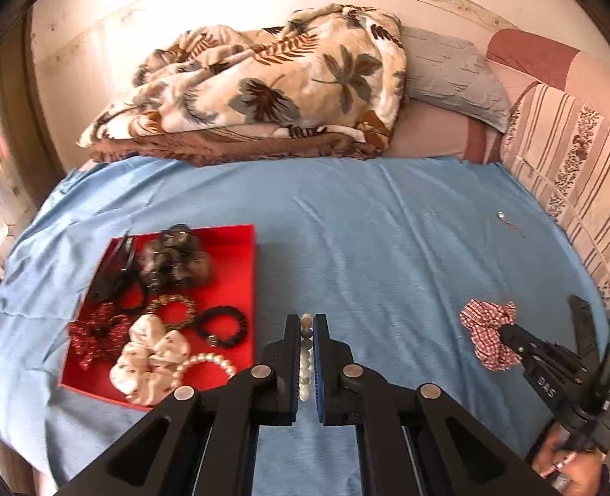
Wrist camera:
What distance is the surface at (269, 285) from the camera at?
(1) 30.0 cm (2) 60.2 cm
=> 1
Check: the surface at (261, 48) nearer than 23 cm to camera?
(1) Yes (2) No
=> 2
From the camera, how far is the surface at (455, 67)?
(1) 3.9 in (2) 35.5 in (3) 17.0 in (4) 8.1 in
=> 3
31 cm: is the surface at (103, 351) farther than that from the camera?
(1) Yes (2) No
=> 2
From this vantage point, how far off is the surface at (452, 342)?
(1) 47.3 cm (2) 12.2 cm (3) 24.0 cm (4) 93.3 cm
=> 3
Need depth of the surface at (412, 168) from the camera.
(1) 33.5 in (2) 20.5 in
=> 2
